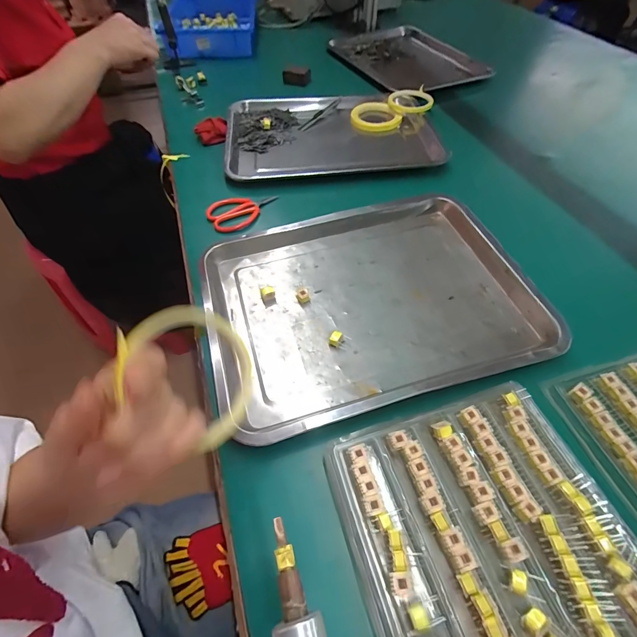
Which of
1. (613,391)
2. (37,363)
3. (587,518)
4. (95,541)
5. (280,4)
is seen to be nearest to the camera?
(587,518)

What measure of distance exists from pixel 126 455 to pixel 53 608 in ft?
0.671

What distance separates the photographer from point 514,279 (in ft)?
1.396

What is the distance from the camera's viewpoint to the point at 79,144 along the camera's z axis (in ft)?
2.336

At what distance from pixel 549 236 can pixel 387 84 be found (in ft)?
1.886

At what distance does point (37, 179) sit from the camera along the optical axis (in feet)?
2.229

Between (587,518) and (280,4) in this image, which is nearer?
(587,518)

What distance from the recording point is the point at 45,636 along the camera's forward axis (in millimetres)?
248

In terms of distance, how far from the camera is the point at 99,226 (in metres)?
0.735

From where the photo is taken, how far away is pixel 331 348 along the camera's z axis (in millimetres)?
387

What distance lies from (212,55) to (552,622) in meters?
1.172

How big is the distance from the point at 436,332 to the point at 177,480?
0.468 meters

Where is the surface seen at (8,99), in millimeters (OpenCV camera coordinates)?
(-475, -336, 518)

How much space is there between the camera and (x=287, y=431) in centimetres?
30.5

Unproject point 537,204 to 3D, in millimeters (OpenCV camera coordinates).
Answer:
(470, -244, 724)

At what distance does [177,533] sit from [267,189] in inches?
19.86

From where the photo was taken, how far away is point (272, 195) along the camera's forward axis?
55.6cm

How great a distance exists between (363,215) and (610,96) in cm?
77.4

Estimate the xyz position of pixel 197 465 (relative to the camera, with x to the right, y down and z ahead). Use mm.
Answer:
(-198, 240, 553)

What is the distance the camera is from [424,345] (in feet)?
1.278

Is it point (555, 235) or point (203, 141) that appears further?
point (555, 235)

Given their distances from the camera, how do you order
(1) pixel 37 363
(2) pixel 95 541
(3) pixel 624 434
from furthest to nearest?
(1) pixel 37 363 > (2) pixel 95 541 > (3) pixel 624 434

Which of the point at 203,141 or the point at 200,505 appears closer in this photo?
the point at 200,505
